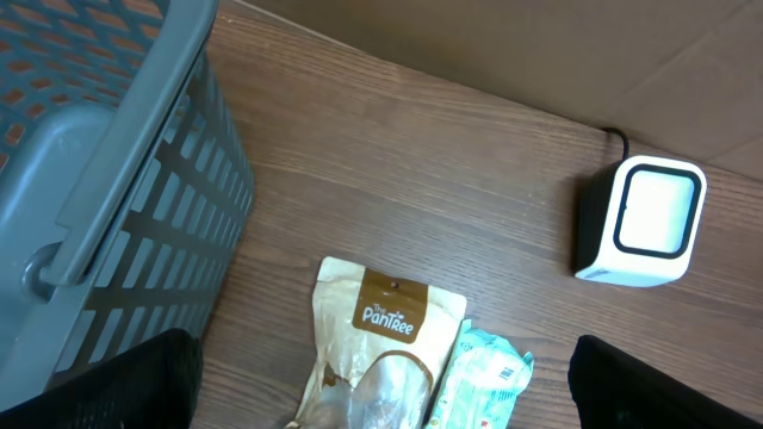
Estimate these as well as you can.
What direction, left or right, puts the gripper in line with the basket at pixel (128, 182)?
Left
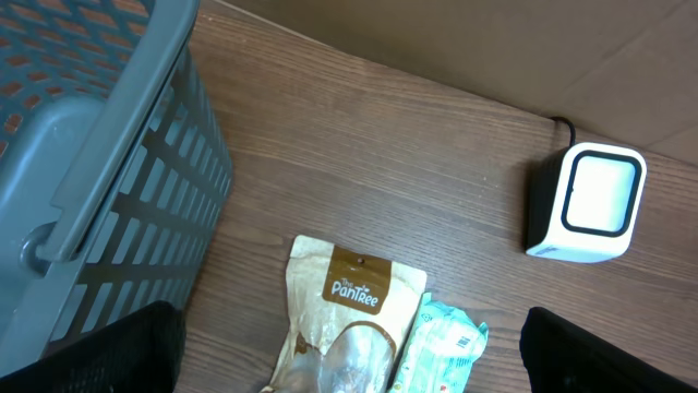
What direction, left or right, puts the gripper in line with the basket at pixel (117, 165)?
Left
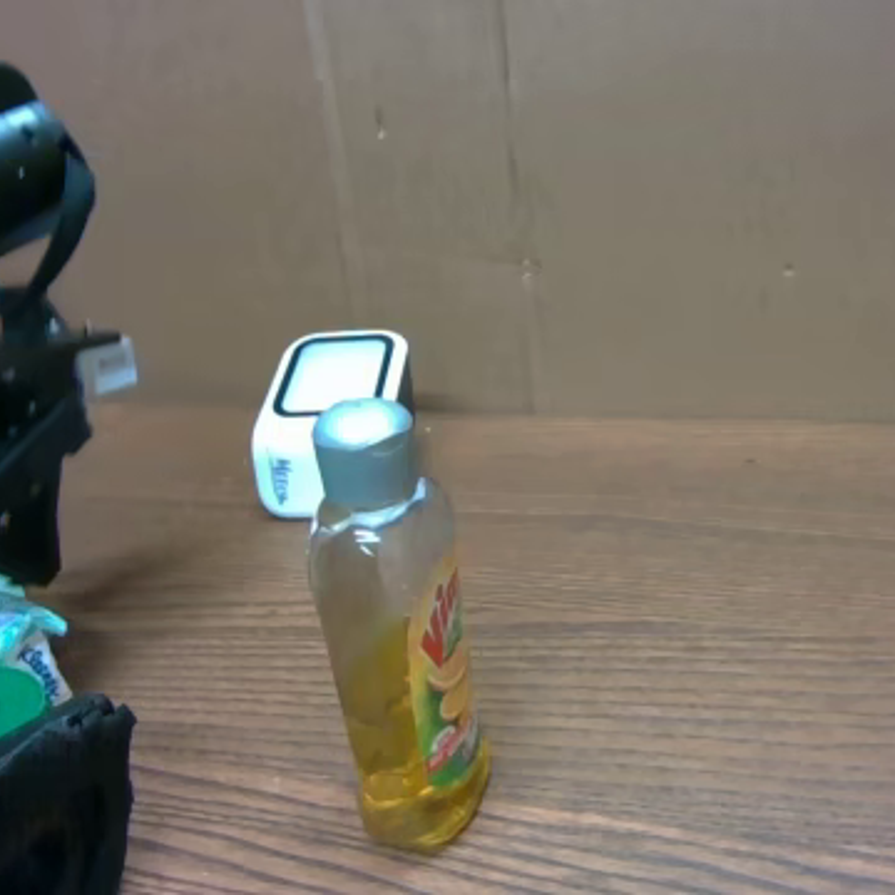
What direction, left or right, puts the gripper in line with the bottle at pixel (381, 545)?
Left
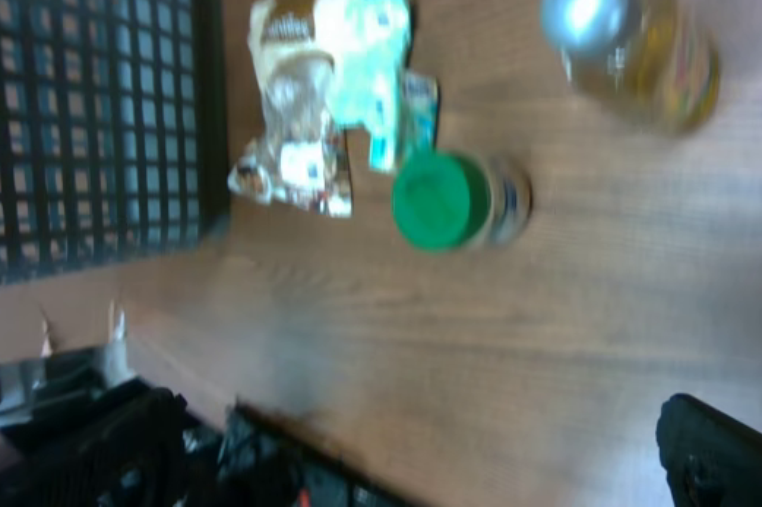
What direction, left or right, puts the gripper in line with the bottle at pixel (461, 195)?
Right
